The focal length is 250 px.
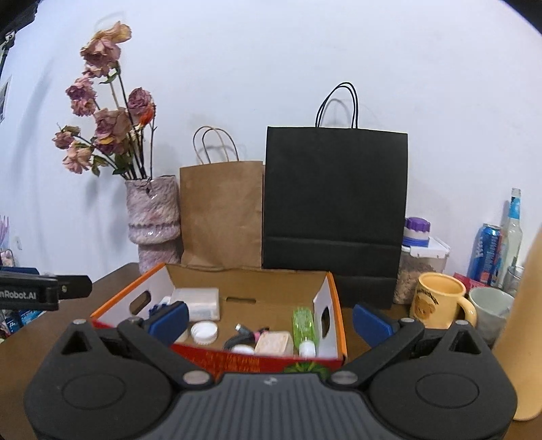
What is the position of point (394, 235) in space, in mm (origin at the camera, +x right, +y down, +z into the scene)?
(215, -17, 403)

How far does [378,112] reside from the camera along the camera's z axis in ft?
1.473

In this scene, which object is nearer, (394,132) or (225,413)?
(225,413)

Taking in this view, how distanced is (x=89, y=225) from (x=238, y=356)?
78.9 centimetres

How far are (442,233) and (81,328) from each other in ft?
2.070

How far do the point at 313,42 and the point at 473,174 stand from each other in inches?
18.74

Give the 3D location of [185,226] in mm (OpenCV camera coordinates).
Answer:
(-200, -43, 564)

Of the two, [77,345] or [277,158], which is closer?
[77,345]

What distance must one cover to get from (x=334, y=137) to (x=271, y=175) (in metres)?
0.129

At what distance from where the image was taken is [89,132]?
1.994ft

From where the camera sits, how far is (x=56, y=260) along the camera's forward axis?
835mm

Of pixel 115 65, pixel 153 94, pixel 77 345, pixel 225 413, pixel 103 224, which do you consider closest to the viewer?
pixel 225 413

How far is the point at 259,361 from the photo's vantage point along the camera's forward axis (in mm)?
240

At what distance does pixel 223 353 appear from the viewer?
24.3 centimetres

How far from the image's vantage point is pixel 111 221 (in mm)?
682

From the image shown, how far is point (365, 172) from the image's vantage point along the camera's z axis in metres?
0.392

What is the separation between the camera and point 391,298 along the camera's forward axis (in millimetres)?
433
